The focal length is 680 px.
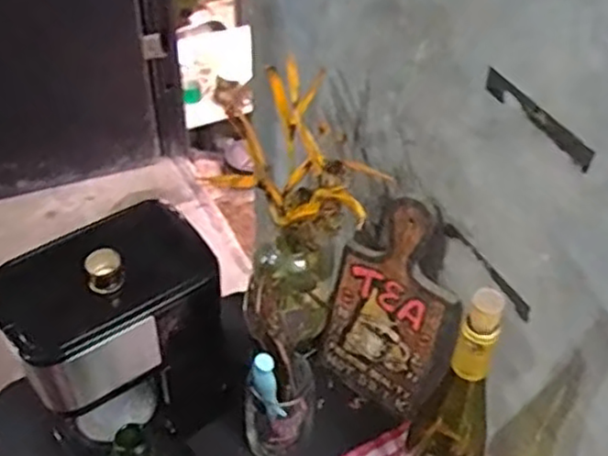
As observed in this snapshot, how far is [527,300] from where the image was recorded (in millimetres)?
624

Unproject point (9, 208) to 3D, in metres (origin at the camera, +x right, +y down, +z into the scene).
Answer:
(-0.921, -0.063, 2.148)

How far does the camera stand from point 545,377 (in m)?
0.64

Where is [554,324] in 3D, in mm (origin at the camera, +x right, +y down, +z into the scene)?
(218, 83, 600)

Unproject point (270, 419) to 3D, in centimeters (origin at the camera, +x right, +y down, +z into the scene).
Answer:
(-3.5, 20.0, 73.3)

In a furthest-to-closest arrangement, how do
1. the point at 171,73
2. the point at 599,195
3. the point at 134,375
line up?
1. the point at 171,73
2. the point at 134,375
3. the point at 599,195

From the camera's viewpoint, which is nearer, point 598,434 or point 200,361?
point 598,434

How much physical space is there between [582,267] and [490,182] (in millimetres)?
111

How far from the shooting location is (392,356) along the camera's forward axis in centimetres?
80.5

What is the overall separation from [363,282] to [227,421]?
0.24 metres

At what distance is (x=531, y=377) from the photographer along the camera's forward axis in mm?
657

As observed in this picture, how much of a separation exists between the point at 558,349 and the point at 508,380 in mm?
97

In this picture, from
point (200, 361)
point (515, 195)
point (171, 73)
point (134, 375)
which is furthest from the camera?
point (171, 73)

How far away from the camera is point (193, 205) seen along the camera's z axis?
2.19m

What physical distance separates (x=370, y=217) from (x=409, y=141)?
0.512 ft

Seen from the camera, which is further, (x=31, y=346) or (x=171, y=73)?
(x=171, y=73)

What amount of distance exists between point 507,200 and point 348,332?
0.996 feet

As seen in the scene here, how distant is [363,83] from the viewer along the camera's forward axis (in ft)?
2.54

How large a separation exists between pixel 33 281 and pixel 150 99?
5.510ft

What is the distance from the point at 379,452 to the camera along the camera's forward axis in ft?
2.65

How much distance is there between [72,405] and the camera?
65.8 cm

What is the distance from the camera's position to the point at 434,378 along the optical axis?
78.3cm
